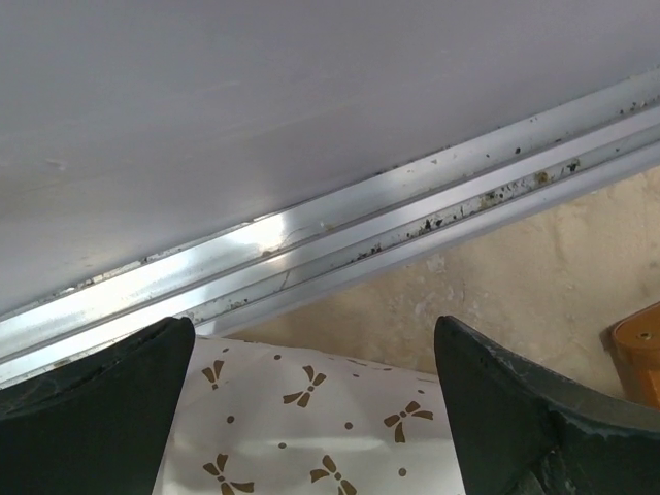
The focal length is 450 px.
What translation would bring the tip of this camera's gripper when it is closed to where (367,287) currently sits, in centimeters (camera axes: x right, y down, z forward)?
(2.5, -0.6, 6.8)

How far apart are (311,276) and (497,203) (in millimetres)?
108

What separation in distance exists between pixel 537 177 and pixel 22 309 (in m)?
0.29

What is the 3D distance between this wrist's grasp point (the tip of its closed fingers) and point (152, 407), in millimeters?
55

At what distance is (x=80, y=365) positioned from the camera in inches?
3.79

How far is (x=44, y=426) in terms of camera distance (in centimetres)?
7.2

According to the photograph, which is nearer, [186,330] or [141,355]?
[141,355]

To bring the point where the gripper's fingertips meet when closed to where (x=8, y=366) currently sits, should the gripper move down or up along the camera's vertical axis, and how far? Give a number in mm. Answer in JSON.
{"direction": "down", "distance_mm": 35}

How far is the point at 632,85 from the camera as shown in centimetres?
24.8

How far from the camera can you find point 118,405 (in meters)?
0.10

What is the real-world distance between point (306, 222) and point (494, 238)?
3.82 inches

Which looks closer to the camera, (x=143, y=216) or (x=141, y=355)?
(x=141, y=355)

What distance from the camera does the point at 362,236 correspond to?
0.23m

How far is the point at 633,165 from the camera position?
0.23 metres

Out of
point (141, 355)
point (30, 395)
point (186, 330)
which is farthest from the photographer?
point (186, 330)

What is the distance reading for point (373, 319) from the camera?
21.7 cm

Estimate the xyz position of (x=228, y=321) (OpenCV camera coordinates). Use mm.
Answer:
(-51, 37, 222)

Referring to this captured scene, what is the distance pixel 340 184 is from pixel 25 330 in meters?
0.18

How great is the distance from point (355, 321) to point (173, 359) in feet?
0.34

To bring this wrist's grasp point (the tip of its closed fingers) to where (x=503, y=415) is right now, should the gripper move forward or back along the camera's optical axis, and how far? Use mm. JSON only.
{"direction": "back", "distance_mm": 59}

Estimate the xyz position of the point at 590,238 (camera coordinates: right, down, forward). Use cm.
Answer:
(13.2, -0.4, 22.3)

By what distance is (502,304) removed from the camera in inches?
8.72

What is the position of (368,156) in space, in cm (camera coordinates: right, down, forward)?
(2.0, -4.7, 23.2)

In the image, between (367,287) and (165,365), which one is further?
(367,287)

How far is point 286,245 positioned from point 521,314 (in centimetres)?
12.6

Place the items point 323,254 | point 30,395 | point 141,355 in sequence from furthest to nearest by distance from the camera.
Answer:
point 323,254, point 141,355, point 30,395

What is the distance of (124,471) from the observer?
99 mm
